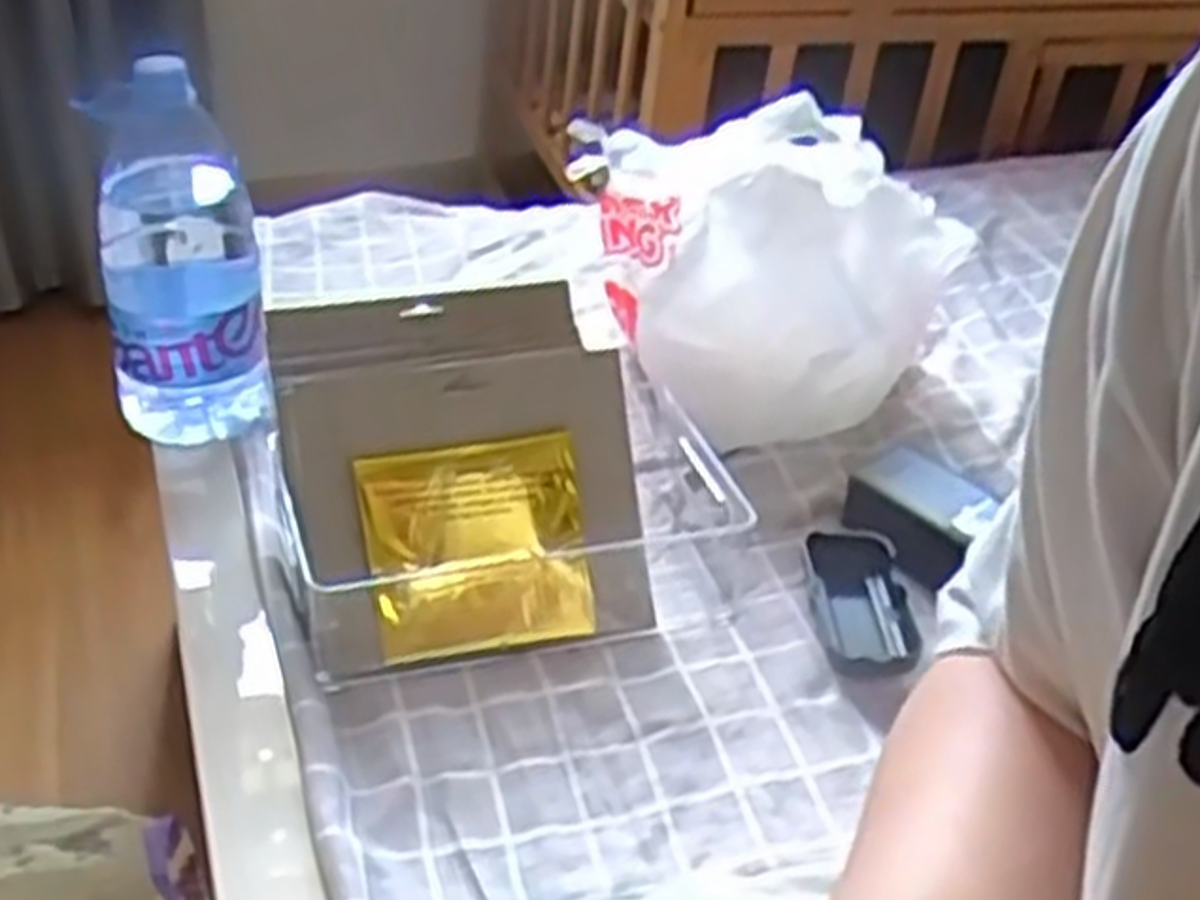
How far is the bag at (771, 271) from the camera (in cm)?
94.9
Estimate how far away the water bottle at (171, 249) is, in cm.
90.1
